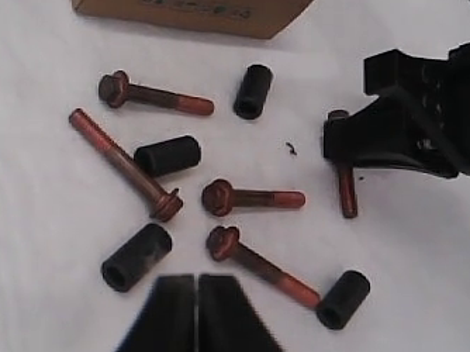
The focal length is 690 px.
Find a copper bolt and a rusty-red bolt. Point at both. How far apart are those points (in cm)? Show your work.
Copper bolt: at (166, 206), depth ≈ 34.4 cm
Rusty-red bolt: at (220, 196), depth ≈ 36.6 cm
Difference in the image plane ≈ 2.8 cm
Depth difference = 36.6 − 34.4 = 2.2 cm
Straight-line distance = √(difference in the image plane² + depth difference²) = √(2.8² + 2.2²) = 3.6 cm
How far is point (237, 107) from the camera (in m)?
0.417
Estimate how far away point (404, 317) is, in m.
0.415
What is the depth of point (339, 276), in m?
0.402
